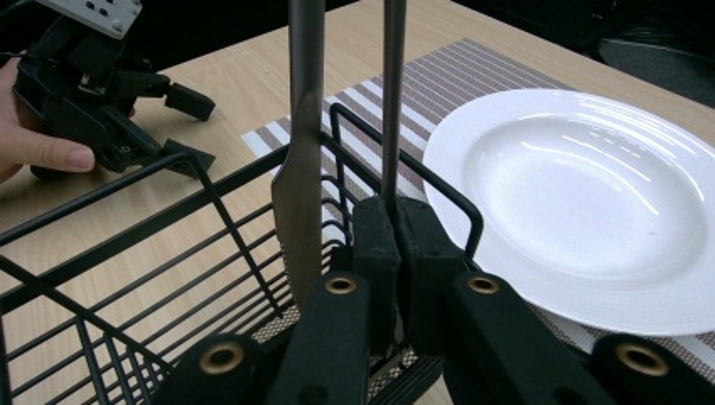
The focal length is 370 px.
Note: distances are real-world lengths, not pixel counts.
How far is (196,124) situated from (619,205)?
0.367m

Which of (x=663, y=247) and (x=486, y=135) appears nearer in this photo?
(x=663, y=247)

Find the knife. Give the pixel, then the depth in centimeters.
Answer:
(302, 159), 13.2 centimeters

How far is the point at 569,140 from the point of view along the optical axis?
0.296 metres

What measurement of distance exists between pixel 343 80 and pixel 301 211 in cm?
28.8

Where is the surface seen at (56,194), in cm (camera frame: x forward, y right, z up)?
(29.9, -24.7, 0.6)

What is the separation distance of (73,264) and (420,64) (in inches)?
15.03

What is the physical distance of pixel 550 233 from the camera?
25.0 centimetres

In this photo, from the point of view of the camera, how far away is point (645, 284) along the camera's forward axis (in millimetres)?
206

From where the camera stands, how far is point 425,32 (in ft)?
1.507

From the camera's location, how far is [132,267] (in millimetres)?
252

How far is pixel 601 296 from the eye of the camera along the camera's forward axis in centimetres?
19.8

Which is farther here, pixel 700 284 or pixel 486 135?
pixel 486 135

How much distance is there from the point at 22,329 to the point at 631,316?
35.0cm

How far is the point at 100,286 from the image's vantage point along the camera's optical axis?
0.243 meters

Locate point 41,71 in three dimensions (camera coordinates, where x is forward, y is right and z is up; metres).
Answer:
(0.235, -0.203, 0.084)

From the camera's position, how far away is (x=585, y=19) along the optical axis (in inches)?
56.31

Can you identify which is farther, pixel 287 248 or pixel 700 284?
pixel 700 284

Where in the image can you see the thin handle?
[392, 102]
